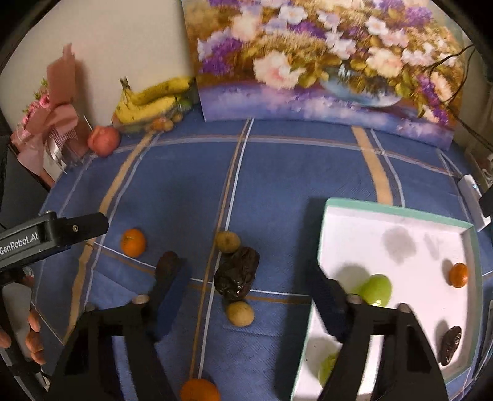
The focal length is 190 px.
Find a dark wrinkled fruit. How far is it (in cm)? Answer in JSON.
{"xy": [235, 274], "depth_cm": 16.3}
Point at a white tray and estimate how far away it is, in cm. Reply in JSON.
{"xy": [365, 238], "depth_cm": 18.4}
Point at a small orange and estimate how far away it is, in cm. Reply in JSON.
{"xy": [132, 242], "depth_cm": 19.8}
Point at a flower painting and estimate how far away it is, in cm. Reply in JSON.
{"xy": [334, 61], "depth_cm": 21.2}
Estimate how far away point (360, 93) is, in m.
0.239
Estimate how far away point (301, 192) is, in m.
0.227
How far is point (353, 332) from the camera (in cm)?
5.2
